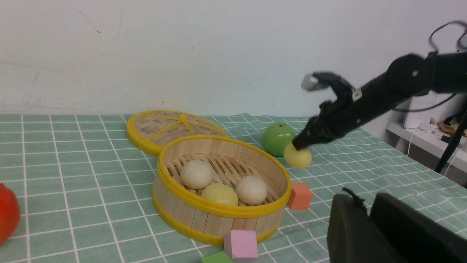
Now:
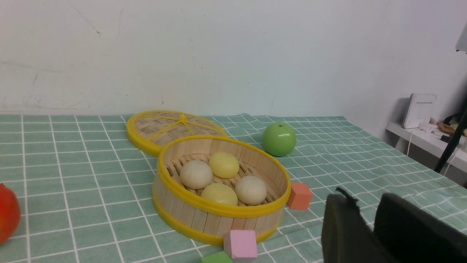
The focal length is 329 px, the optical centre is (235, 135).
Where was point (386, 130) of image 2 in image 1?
[386, 130]
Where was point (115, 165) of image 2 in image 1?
[116, 165]
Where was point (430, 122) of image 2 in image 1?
[431, 122]
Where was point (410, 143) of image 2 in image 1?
[410, 143]
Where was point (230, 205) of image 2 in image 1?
[230, 205]
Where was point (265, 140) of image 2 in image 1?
[266, 139]
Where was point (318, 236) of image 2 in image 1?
[319, 237]
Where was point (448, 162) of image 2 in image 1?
[449, 162]
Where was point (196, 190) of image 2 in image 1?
[196, 190]
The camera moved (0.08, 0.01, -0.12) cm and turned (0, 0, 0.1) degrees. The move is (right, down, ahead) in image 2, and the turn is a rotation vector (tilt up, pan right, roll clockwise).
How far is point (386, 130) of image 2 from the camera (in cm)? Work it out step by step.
In image 1: (386, 130)
Lens distortion: small
Without the rotation = (386, 130) rotated by (0, 0, -0.1) degrees = (386, 130)
Shift in x = 386 - 386 = 0 px, too small to triangulate
Depth by eye: about 141.6 cm
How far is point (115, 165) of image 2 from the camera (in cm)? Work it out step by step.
In image 1: (116, 165)
Lens distortion: small
Without the rotation = (116, 165) rotated by (0, 0, -0.1) degrees = (116, 165)
Shift in x = 116 - 115 = 1 px, too small to triangulate
Depth by eye: about 57.6 cm
